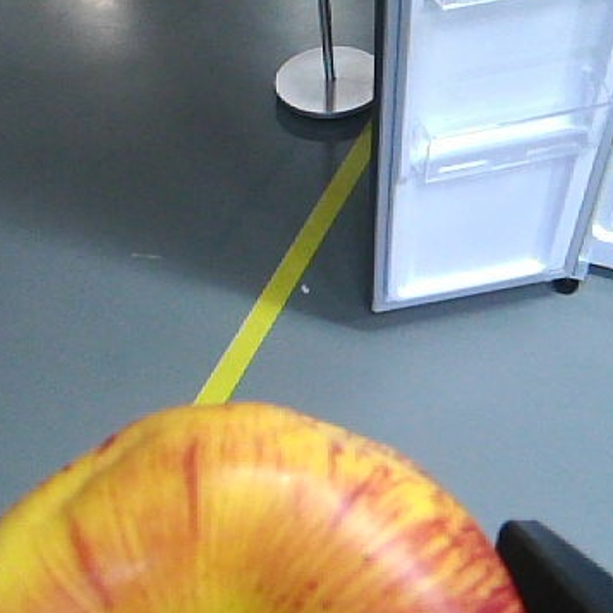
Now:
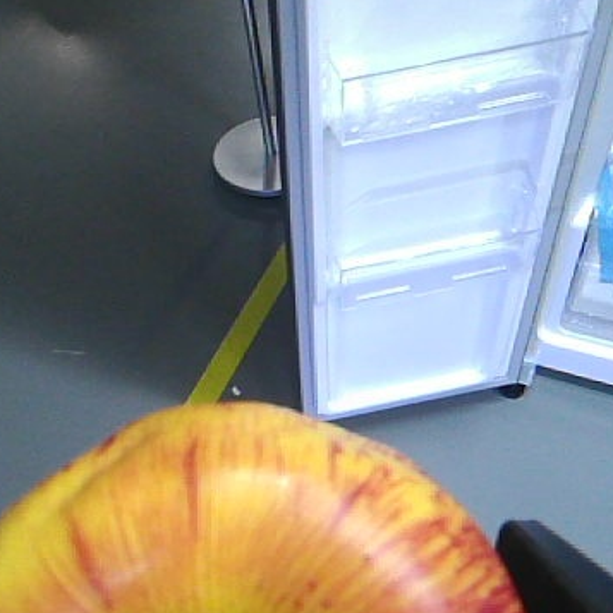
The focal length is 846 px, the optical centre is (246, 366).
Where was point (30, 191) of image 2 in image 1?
[100, 116]
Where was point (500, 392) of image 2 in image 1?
[555, 287]
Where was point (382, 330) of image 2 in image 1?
[453, 215]
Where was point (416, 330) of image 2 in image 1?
[484, 216]
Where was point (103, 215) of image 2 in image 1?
[172, 136]
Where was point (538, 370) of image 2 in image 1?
[590, 267]
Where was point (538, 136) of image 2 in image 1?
[612, 16]
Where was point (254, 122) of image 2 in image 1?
[314, 51]
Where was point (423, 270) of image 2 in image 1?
[498, 149]
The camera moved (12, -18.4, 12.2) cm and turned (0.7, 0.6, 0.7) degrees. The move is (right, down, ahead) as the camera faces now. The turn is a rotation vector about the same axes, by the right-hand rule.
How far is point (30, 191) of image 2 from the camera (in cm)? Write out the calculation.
In image 1: (100, 116)
Lens distortion: small
With the camera's turn undone = (100, 116) rotated by (-0.7, -0.6, -0.7) degrees = (88, 129)
Disparity in y = 129 - 191 = -62 px
Pixels from centre = 129 - 366 = -237 px
Depth = (focal length * move down - pixels from centre * move ahead) / disparity = (846 * (-18.4) - (-237) * 12.2) / (-62) = (-15566.4 - (-2891.4)) / (-62) = -12675 / (-62) = 204.4 cm
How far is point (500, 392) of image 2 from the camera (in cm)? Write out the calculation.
In image 1: (555, 287)
Lens distortion: small
With the camera's turn undone = (555, 287) rotated by (-0.7, -0.6, -0.7) degrees = (544, 294)
Disparity in y = 294 - 392 = -98 px
Pixels from centre = 294 - 366 = -72 px
Depth = (focal length * move down - pixels from centre * move ahead) / disparity = (846 * (-18.4) - (-72) * 12.2) / (-98) = (-15566.4 - (-878.4)) / (-98) = -14688 / (-98) = 149.9 cm
